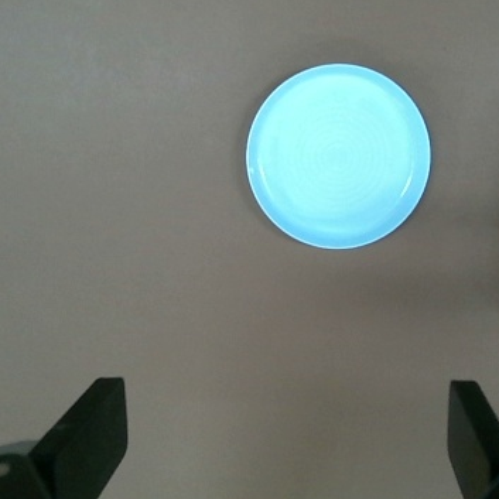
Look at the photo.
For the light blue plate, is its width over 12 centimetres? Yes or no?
yes
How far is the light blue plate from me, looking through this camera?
About 56.3 centimetres from the camera.
